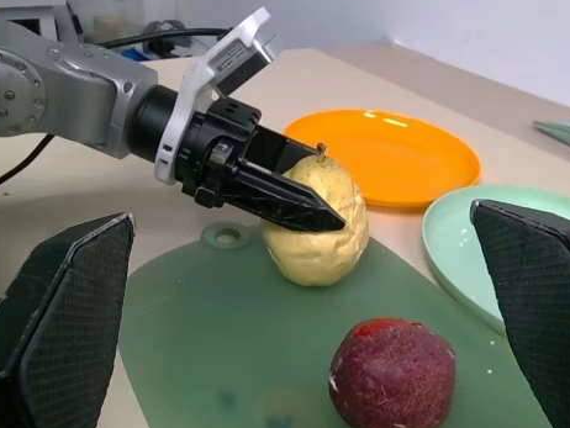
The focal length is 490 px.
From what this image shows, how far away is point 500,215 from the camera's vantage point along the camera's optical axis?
9.2cm

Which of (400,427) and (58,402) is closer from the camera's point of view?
(58,402)

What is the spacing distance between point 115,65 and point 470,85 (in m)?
0.629

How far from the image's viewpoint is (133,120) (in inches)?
11.24

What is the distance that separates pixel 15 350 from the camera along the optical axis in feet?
0.184

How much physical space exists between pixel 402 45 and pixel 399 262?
2.228ft

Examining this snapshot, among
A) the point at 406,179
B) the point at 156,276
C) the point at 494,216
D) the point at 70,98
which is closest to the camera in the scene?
the point at 494,216

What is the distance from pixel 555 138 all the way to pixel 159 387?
0.559 m

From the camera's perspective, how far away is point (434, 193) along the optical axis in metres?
0.448

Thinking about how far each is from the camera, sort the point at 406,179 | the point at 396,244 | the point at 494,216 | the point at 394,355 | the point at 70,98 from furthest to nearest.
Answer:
the point at 406,179 > the point at 396,244 > the point at 70,98 > the point at 394,355 > the point at 494,216

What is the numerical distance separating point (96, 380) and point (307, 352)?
0.716 feet

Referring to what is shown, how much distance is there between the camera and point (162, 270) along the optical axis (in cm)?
33.0

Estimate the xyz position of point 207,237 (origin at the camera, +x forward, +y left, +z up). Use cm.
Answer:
(36.6, 5.7, -1.7)

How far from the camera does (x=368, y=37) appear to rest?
0.987m

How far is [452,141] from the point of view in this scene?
0.517 meters

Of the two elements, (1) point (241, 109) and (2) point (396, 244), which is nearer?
(1) point (241, 109)

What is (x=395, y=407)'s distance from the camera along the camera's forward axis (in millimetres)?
219

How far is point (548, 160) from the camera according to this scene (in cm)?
55.0

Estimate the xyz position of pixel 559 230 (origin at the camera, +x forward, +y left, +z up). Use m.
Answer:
(0.078, -0.043, -0.002)

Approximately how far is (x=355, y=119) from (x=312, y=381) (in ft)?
1.174

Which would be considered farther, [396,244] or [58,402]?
[396,244]

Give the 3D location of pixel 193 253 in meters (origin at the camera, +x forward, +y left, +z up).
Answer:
(0.349, 0.065, -0.028)

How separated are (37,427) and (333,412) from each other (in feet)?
0.712
